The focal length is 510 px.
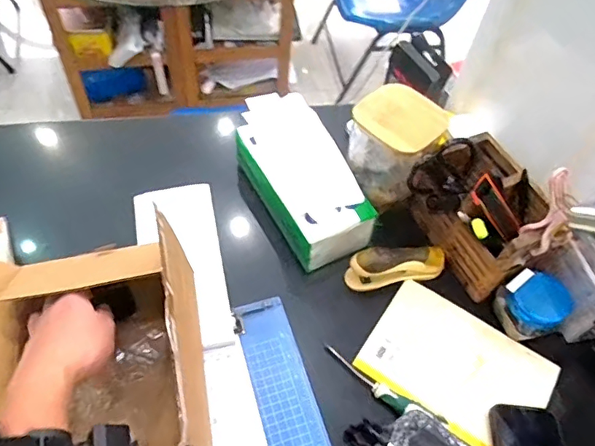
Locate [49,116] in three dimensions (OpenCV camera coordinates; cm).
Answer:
(-112.2, -48.1, 229.4)

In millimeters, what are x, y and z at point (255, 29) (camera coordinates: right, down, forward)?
(-155, -714, 1868)

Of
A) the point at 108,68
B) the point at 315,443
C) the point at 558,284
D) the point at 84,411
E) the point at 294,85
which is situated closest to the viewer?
the point at 84,411

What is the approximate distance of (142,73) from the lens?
1.998 meters

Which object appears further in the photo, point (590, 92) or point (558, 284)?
point (558, 284)

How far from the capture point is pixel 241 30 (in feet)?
6.150

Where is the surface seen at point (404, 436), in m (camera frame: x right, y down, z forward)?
(0.106, 0.213, 0.504)

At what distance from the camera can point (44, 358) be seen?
0.387m

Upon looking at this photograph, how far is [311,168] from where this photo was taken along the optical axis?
0.661m

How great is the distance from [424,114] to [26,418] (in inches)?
20.20

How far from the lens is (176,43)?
1795 mm

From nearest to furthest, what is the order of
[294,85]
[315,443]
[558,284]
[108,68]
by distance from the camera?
1. [315,443]
2. [558,284]
3. [108,68]
4. [294,85]

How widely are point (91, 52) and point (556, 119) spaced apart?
66.17 inches

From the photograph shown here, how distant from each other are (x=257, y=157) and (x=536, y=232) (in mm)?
350

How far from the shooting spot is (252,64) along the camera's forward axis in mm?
1950

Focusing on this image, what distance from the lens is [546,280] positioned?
0.603m

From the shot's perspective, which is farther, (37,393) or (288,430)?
(288,430)

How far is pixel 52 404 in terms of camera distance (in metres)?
0.366

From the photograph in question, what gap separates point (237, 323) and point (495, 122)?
1.406 ft

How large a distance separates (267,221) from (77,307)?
12.09 inches

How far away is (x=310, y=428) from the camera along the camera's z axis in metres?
0.541

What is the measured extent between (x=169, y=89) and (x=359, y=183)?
149.7 cm

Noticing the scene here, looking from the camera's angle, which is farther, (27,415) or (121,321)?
(121,321)
